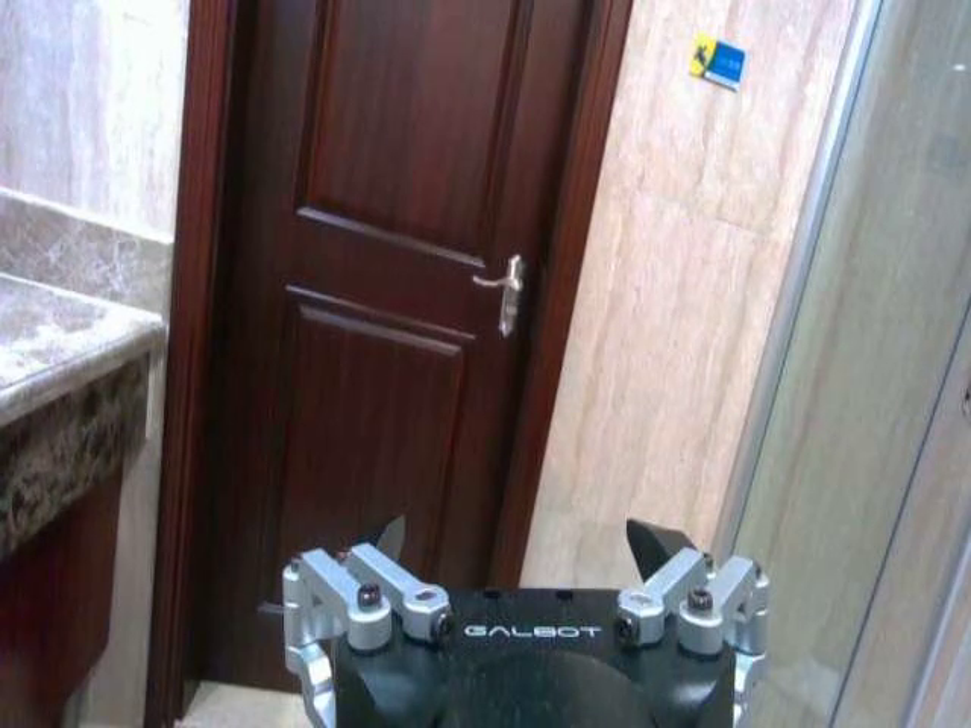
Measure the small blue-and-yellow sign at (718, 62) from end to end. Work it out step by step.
Real size ≈ 12.4 cm
Opposite edges: (693, 53), (743, 71)
Apparent size = √((743 − 693)² + (71 − 53)²) = 53 px
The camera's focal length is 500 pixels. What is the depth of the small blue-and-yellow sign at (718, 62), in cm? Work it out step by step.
Depth = focal length × real size / apparent size = 500 × 12.4 / 53 = 117.0 cm
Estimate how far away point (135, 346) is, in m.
0.936
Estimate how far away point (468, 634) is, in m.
0.142
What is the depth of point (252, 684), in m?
1.340
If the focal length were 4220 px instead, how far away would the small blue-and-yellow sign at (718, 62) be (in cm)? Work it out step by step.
Depth = focal length × real size / apparent size = 4220 × 12.4 / 53 = 987.3 cm
